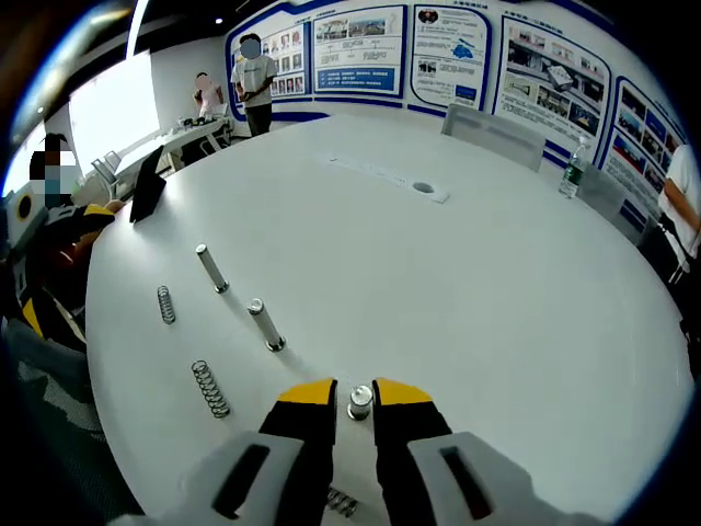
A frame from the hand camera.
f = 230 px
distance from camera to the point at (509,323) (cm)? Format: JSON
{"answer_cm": 19.5}
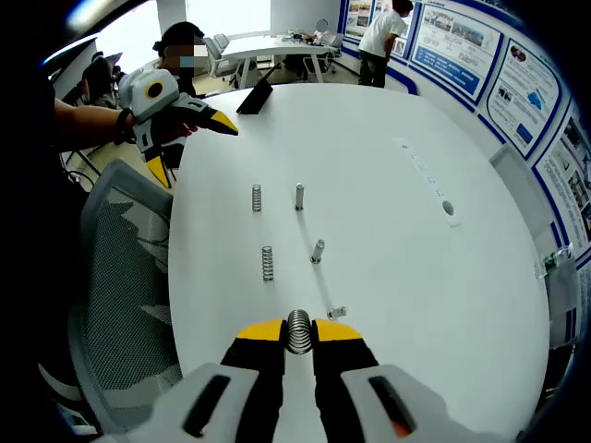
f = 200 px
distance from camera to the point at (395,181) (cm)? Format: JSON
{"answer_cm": 38.4}
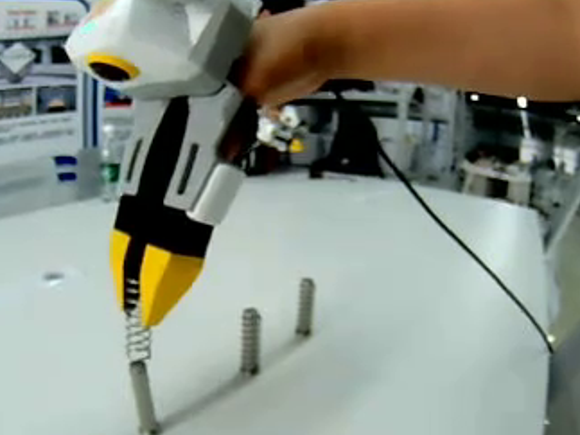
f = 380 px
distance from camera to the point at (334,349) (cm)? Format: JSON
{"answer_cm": 33.6}
